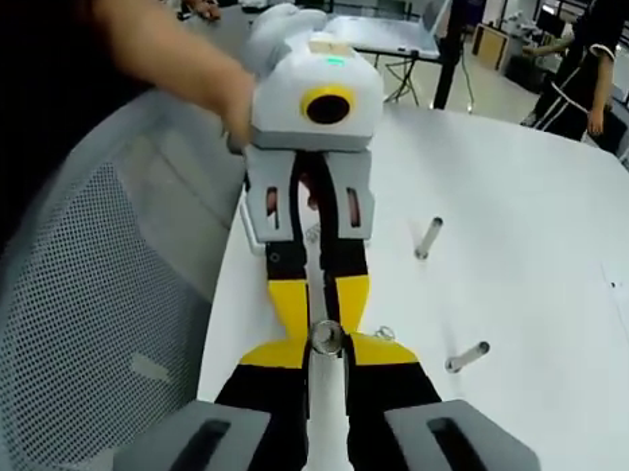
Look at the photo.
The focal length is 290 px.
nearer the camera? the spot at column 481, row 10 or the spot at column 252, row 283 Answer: spot at column 252, row 283
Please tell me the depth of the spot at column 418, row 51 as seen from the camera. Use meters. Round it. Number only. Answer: 0.40
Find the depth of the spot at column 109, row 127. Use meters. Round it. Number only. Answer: 0.20
